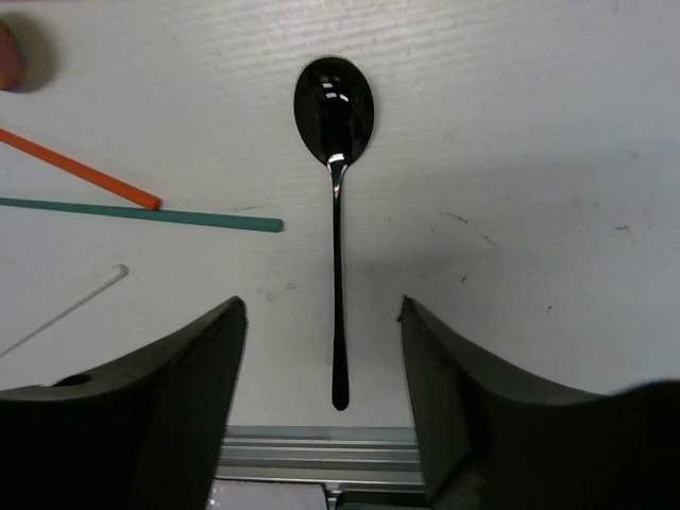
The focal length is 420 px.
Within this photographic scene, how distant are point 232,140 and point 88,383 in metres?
0.174

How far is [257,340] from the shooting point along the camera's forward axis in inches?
10.52

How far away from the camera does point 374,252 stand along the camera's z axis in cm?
23.5

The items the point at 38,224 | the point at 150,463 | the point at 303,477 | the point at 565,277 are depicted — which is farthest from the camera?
the point at 303,477

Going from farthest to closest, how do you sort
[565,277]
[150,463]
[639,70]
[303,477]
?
1. [303,477]
2. [565,277]
3. [639,70]
4. [150,463]

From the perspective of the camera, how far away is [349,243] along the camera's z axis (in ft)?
0.771

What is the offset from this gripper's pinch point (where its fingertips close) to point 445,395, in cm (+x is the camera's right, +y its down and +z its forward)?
(2.8, 1.1, -6.4)

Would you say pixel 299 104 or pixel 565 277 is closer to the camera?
pixel 299 104

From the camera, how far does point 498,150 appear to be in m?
0.207

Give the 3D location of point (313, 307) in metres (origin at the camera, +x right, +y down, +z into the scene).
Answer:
(-0.016, 0.028, 0.253)

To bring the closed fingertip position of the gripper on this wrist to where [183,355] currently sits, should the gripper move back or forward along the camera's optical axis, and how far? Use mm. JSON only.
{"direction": "back", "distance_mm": 58}

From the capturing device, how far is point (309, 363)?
26.8 centimetres

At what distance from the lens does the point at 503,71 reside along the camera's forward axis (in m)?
0.194

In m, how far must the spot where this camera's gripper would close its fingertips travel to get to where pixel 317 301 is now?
0.102

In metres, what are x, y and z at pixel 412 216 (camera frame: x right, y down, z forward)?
(0.039, -0.024, 0.225)

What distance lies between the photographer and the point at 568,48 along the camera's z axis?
18.7 cm

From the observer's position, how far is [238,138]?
0.222 metres

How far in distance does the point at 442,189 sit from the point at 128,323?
8.62 inches

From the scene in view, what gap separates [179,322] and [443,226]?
0.177m

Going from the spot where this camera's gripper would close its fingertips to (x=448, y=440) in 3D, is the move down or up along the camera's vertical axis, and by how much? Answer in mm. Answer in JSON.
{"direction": "down", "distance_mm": 19}

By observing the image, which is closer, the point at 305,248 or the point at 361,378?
the point at 305,248

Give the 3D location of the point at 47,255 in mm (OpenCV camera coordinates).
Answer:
(-189, -4, 266)

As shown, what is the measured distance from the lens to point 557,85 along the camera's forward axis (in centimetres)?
19.3

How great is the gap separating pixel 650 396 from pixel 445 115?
0.626ft

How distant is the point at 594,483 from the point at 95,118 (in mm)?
268

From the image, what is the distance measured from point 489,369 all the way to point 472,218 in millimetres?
149

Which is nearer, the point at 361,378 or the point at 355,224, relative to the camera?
the point at 355,224
